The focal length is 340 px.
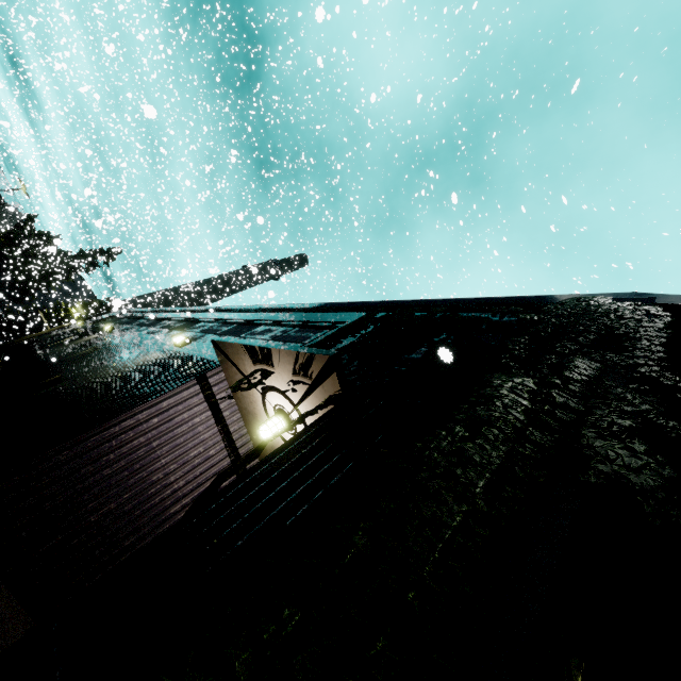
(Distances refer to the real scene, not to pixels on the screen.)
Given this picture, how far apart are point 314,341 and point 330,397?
2.25 m

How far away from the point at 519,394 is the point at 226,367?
14.9 feet

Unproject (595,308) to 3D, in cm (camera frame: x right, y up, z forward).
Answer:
(260, 33, 347)

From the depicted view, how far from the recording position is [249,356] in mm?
4801

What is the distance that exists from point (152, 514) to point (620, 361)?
612 centimetres

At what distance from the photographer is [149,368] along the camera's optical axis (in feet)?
22.5

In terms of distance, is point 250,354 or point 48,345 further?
point 48,345

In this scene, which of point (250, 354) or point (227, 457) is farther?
point (227, 457)

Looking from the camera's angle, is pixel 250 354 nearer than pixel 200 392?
Yes

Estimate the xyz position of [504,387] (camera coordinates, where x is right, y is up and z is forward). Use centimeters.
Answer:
(116, -33, 241)

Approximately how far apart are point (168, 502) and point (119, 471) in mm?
936

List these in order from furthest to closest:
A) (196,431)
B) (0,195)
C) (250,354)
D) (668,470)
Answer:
1. (0,195)
2. (196,431)
3. (250,354)
4. (668,470)

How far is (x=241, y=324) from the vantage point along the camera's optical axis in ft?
30.8

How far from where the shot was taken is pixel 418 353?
13.6ft

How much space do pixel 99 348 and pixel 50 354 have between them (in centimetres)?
354

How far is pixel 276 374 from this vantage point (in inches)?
175

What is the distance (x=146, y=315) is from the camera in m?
16.7

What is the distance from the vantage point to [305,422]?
4.41 meters

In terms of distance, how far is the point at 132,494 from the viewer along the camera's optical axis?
4961 millimetres

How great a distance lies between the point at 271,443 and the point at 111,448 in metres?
2.23

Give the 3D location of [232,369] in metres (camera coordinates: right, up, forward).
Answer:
(-1.73, -0.47, 5.45)

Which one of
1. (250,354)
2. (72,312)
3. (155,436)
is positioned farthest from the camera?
(72,312)

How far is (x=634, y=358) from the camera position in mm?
2512
